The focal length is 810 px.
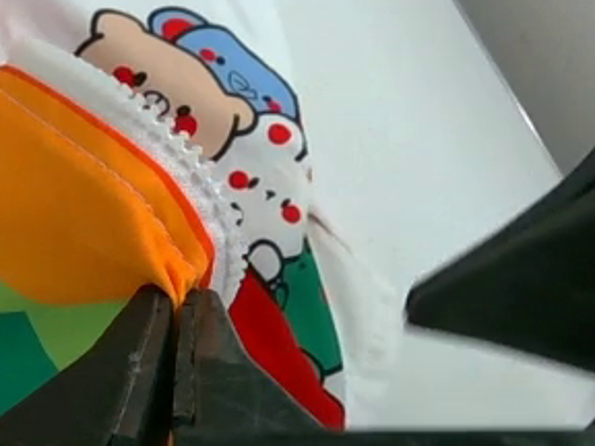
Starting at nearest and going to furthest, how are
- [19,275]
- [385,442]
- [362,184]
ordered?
[385,442] < [19,275] < [362,184]

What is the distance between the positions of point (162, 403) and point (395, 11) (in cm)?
60.5

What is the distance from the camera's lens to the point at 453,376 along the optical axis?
19.53 inches

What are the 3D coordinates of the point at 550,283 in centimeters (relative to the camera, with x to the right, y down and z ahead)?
(7.5, 1.8, 25.3)

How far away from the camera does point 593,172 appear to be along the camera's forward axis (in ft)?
0.848

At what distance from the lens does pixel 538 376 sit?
1.824 feet

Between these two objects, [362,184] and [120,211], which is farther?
[362,184]

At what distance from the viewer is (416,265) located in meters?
0.523

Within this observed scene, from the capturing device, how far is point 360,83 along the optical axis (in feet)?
1.896

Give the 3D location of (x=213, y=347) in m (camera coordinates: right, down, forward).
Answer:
(-0.011, 0.017, 0.108)

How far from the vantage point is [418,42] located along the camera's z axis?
2.164 ft

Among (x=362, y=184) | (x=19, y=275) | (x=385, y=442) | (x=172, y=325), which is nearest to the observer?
(x=385, y=442)

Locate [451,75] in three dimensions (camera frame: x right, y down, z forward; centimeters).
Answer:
(12.3, -12.0, 67.0)

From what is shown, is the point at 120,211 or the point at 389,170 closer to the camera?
the point at 120,211

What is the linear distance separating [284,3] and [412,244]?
189mm

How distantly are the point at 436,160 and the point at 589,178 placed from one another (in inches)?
13.40

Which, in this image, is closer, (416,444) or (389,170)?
(416,444)

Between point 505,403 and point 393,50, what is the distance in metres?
0.273

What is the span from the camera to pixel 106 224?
5.58 inches

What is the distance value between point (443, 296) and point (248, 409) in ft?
0.588

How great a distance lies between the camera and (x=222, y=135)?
41.5 cm

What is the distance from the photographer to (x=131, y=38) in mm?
410

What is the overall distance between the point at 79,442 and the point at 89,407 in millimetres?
11
